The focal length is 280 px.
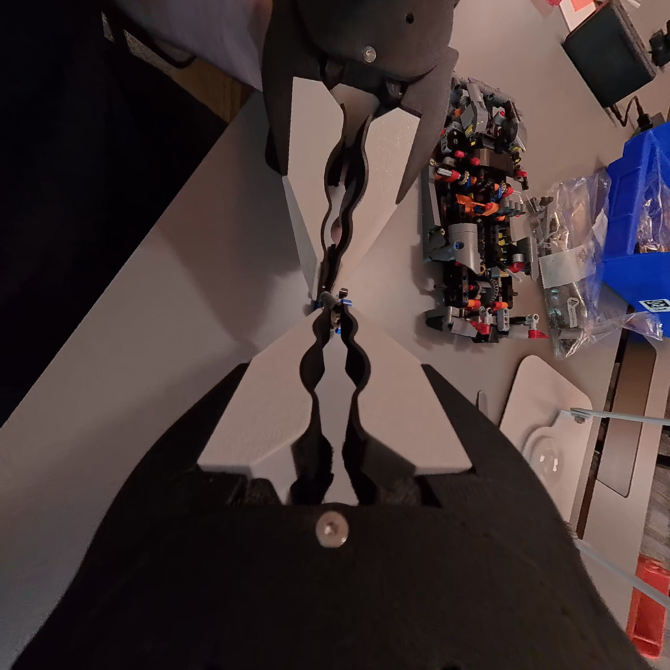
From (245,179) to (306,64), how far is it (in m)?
0.114

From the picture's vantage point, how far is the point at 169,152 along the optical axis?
0.828 ft

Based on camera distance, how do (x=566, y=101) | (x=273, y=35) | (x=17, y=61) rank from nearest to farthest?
(x=273, y=35) → (x=17, y=61) → (x=566, y=101)

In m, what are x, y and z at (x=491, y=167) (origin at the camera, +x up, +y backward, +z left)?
(0.165, -0.278, -0.155)

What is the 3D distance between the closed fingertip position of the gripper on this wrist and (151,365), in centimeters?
13.7

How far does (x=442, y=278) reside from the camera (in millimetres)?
301

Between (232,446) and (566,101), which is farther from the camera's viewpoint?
(566,101)

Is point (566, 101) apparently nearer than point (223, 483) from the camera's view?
No

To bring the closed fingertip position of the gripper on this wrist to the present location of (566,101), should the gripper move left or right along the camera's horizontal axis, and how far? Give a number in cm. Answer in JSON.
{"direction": "right", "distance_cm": 33.7}

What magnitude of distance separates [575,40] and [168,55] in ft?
1.819

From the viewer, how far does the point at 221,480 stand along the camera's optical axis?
0.199ft

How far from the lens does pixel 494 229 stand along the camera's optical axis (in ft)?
0.935

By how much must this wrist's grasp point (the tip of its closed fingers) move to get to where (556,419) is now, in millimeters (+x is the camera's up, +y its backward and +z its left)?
(-122, -201, -278)

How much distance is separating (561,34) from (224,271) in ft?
2.003

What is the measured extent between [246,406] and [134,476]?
0.091 feet

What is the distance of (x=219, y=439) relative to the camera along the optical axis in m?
0.069

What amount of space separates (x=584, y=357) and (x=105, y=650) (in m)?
0.526

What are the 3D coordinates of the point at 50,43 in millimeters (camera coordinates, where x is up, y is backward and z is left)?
(167, -161, 163)

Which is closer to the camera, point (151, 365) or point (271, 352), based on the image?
point (271, 352)

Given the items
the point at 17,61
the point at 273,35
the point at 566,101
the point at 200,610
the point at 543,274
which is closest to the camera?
the point at 200,610

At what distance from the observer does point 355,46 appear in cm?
12.4

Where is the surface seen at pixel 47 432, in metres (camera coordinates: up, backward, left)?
(-0.059, -0.170, 0.173)

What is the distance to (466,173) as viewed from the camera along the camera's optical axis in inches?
11.07

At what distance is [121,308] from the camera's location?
0.187 meters

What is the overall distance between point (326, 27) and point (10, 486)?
289 millimetres

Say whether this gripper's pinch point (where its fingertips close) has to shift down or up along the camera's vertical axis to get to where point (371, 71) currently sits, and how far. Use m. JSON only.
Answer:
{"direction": "up", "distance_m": 0.108}

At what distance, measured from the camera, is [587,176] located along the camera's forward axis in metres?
0.400
